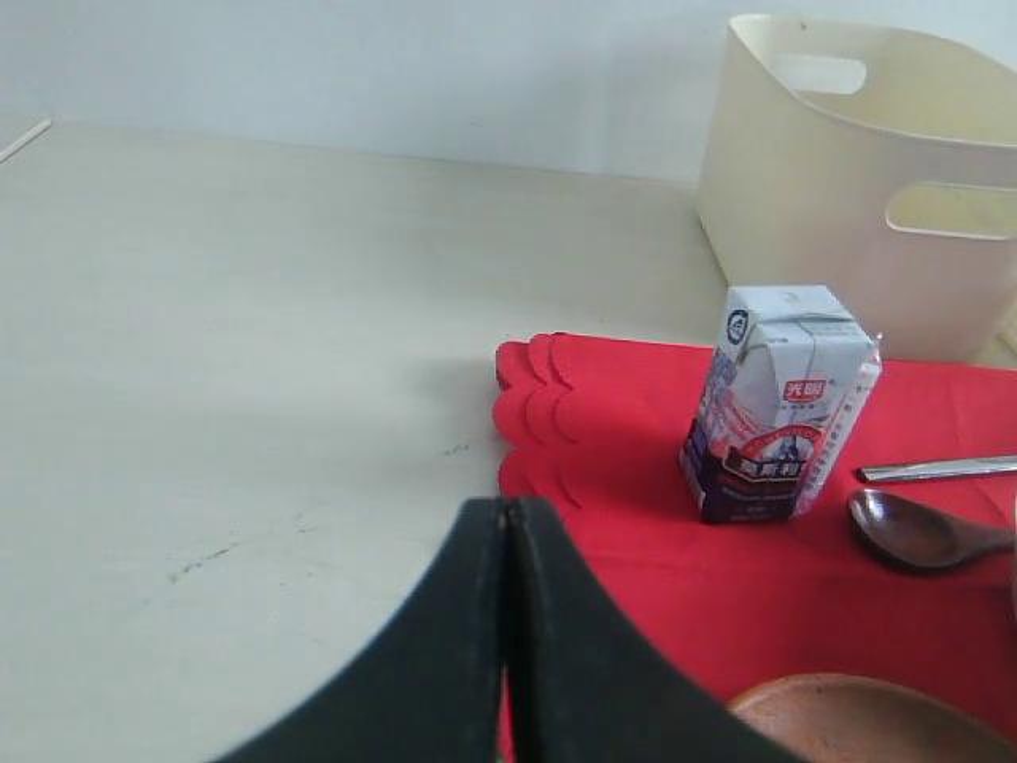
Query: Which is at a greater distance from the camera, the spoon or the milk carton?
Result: spoon
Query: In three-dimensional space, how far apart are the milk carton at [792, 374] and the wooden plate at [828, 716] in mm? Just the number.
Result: 121
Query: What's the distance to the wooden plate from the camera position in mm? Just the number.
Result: 277
